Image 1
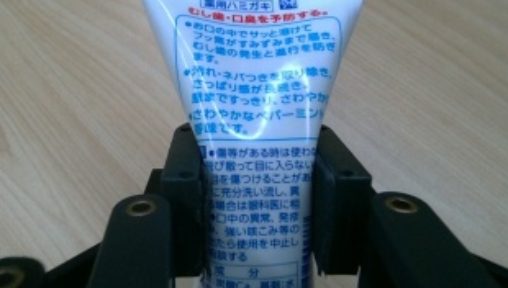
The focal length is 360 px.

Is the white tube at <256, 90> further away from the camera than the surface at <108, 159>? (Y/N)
N.
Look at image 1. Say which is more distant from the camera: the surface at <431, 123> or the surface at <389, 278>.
The surface at <431, 123>.
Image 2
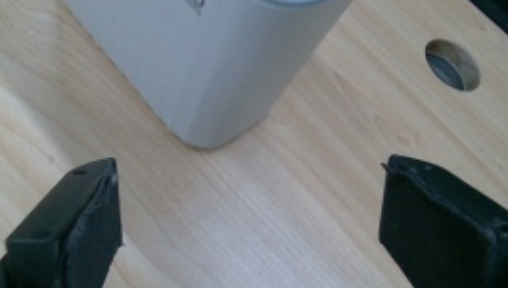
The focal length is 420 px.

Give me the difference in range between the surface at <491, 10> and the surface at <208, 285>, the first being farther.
Approximately 151.2 cm.
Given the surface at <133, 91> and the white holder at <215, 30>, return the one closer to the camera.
The white holder at <215, 30>.
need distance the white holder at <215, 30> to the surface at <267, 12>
Approximately 2.2 cm.
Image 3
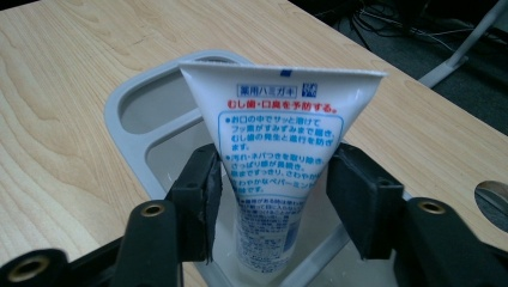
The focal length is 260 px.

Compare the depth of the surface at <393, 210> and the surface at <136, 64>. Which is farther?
The surface at <136, 64>.
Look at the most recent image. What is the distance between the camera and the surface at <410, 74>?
Approximately 134.7 cm.
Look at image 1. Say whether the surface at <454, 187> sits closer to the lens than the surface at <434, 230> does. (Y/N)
N.
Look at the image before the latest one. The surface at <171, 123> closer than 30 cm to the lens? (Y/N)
Y.
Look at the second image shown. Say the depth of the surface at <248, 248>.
Approximately 20.9 cm.
